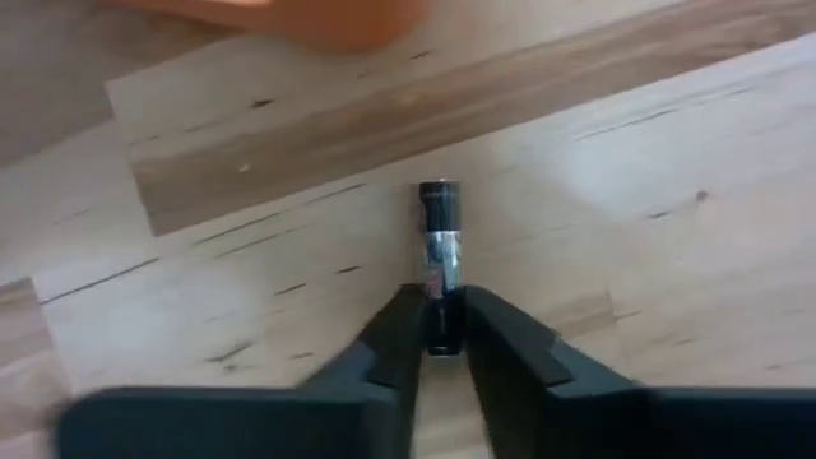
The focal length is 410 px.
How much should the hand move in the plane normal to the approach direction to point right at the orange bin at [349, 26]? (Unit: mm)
left by 24, up by 68

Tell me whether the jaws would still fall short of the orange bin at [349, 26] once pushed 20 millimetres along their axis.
No

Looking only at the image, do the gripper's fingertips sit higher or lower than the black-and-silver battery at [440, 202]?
Lower

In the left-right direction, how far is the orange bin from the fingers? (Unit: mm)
left by 24

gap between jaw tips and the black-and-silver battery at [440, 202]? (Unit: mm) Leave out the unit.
31

